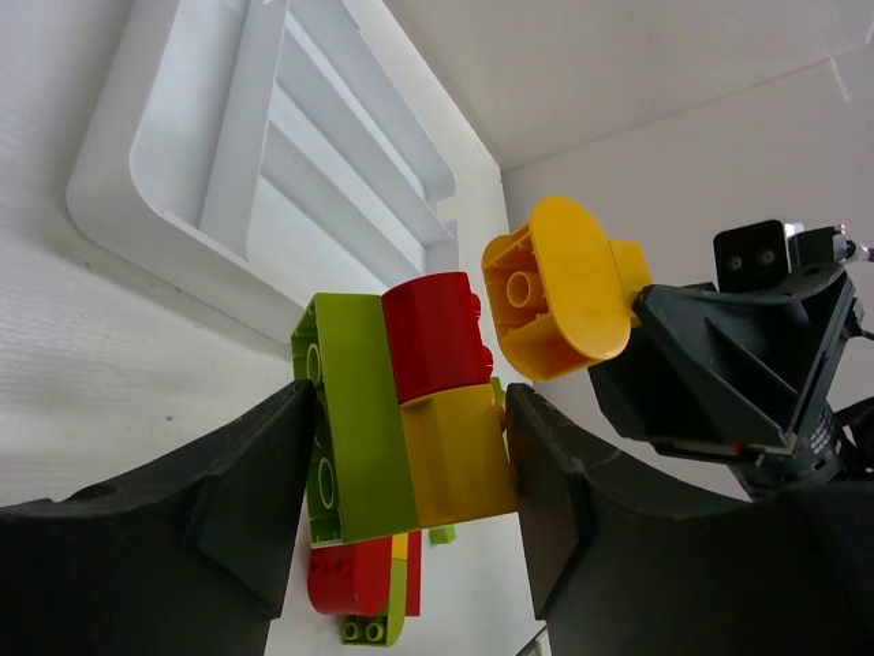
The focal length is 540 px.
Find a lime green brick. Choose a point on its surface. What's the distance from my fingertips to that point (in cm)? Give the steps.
Where the fingertips would meet: pixel (418, 394), depth ~ 14.9 cm
Lime green brick: pixel (359, 485), depth ~ 12.7 cm
Forward = object depth - fingertip depth = 12.7 - 14.9 = -2.2 cm
Right of the fingertips ~ -1.3 cm
Down from the fingertips ~ 1.9 cm
Total distance = sqrt(forward**2 + right**2 + down**2) = sqrt((-2.2)**2 + (-1.3)**2 + 1.9**2) = 3.2 cm
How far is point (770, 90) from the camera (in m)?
0.791
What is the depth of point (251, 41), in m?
0.326
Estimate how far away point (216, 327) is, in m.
0.277
